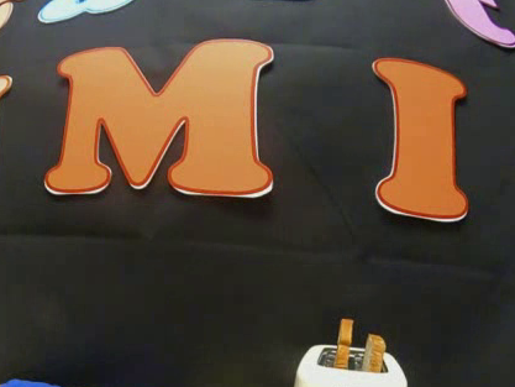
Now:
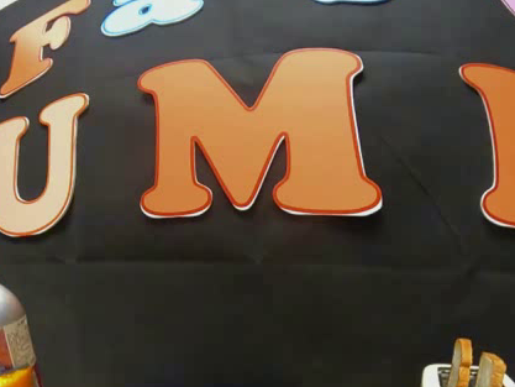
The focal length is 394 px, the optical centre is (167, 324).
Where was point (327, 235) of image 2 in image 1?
[220, 216]
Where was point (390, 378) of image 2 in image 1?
[274, 356]
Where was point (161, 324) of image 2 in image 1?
[55, 298]
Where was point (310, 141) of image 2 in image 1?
[209, 126]
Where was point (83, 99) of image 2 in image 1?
[6, 81]
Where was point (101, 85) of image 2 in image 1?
[26, 69]
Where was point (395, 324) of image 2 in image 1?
[281, 304]
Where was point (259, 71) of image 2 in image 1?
[173, 59]
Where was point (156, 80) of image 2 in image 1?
[74, 66]
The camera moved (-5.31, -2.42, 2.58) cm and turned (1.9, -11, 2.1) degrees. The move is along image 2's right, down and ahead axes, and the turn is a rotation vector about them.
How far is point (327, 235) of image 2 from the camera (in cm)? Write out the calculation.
Match in image 1: (220, 216)
Lens distortion: too large to triangulate
Estimated depth ≈ 50.5 cm
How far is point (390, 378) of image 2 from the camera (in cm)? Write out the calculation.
Match in image 1: (274, 356)
Lens distortion: too large to triangulate
Estimated depth ≈ 51.4 cm
